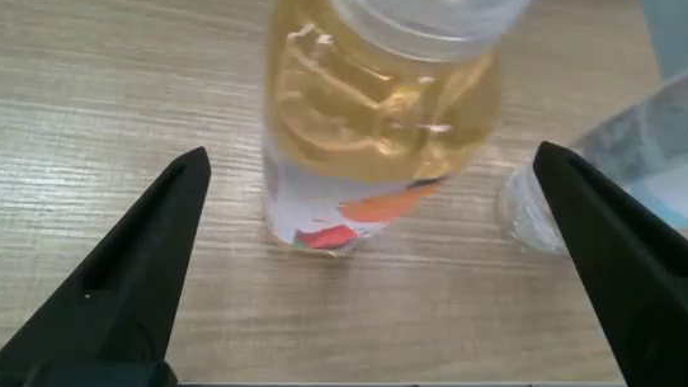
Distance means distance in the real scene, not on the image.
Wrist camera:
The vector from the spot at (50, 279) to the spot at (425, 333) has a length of 8.3 in.
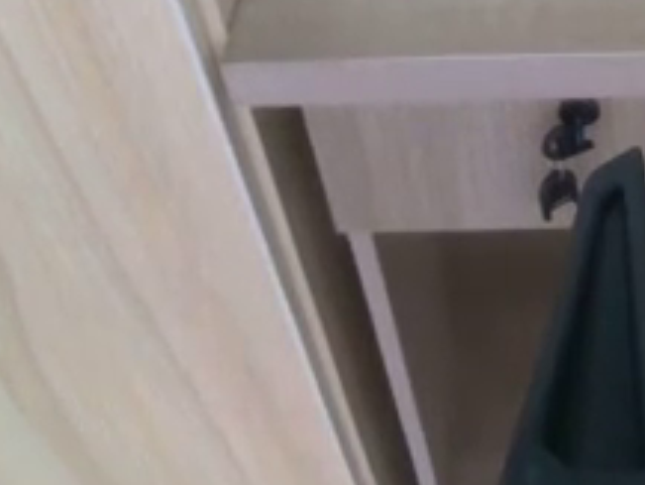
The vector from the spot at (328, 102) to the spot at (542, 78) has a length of 4.2 in.
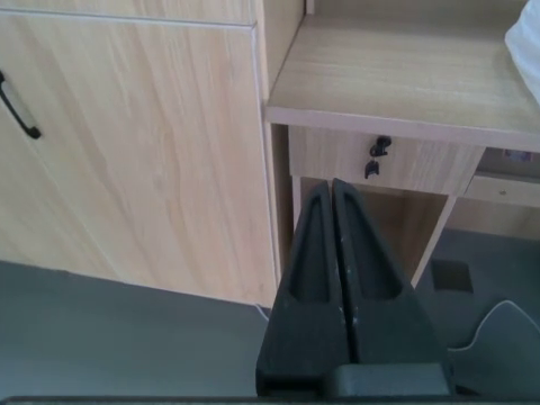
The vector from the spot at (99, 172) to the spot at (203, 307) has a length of 20.5 in.
